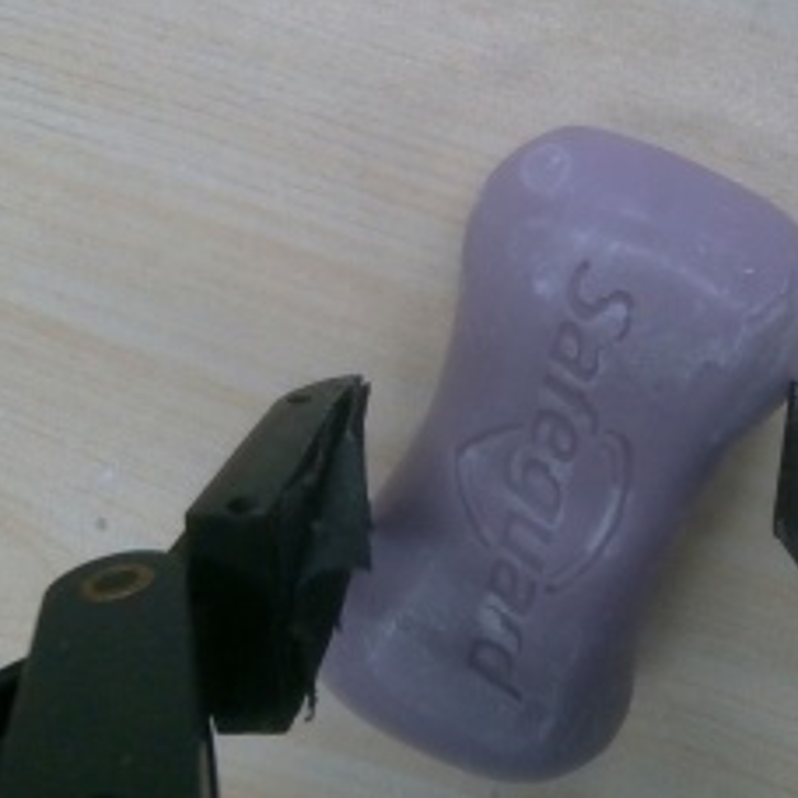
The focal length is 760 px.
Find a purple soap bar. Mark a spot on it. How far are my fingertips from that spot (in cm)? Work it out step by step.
Where the fingertips would meet: pixel (562, 421), depth ~ 11.2 cm
Purple soap bar: pixel (645, 295), depth ~ 10.6 cm
Forward = object depth - fingertip depth = 10.6 - 11.2 = -0.6 cm
Right of the fingertips ~ 1.1 cm
Down from the fingertips ~ -1.8 cm
Straight-line distance = sqrt(forward**2 + right**2 + down**2) = sqrt((-0.6)**2 + 1.1**2 + (-1.8)**2) = 2.2 cm
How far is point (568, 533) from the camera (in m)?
0.11
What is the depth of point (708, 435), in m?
0.11
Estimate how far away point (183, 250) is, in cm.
13.7
